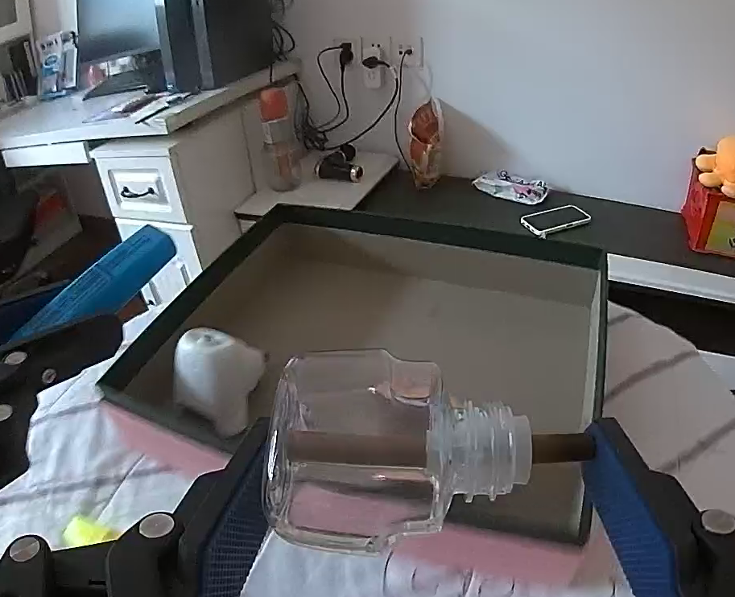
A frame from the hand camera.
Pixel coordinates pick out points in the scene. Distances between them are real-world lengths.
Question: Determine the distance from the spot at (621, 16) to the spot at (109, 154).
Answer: 1229 mm

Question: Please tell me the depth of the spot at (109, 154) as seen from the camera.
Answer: 1026 mm

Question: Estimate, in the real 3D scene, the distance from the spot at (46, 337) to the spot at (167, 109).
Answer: 1018 mm

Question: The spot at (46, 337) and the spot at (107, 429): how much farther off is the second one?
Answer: 169 mm

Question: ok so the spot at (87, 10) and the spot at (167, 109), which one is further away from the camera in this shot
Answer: the spot at (87, 10)

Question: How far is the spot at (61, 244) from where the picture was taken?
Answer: 2084 mm

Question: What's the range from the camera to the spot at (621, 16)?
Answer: 900 mm

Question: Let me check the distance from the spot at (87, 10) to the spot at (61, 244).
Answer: 1189 mm

